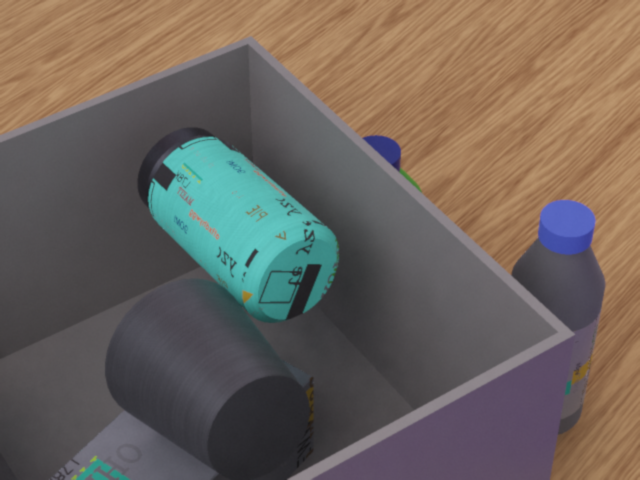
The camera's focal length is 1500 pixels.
**Give the depth of the jar seen at (238, 224) relative to the camera. Give it in centimeters. Tell me briefly.**
81 cm, roughly.

**What distance separates the jar seen at (238, 224) from the cup seen at (207, 379), in centimeters? Tell me briefly.**
I'd say 10 cm.

**Given the surface at (46, 27) and the cup seen at (207, 379), return the one farther from the camera. Tell me briefly.**
My answer is the surface at (46, 27).

**I want to know how far the surface at (212, 263) is from the camera. Give it in centimeters. Tell me briefly.**
Somewhere near 82 cm.

**How far into the scene is the surface at (91, 53), counting from the camera, in centimeters? Tell me briefly.**
Maybe 119 cm.

